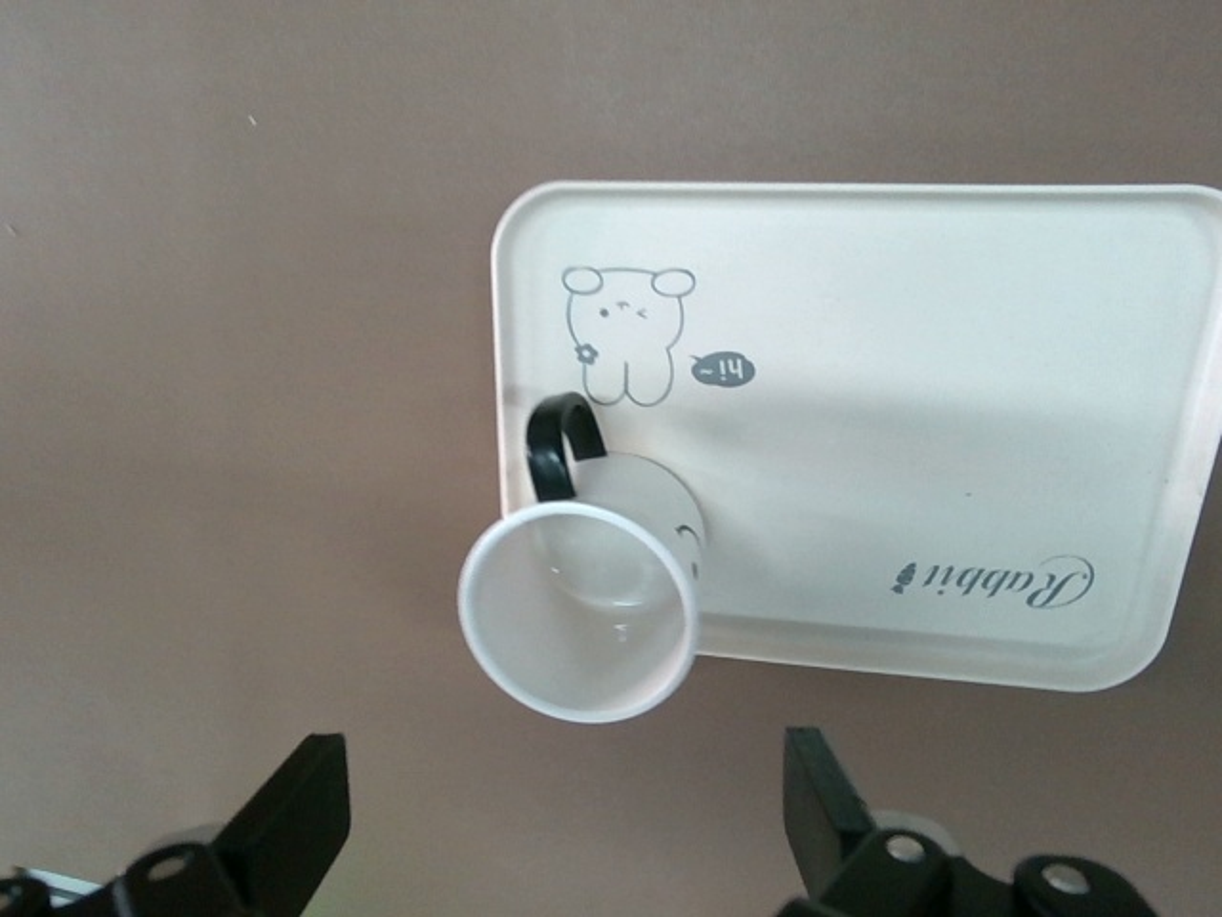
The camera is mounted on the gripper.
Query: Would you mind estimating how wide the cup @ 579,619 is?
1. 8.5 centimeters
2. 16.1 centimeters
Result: 1
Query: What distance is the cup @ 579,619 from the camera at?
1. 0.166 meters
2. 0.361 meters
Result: 2
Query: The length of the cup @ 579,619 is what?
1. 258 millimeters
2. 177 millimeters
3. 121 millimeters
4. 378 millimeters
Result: 3
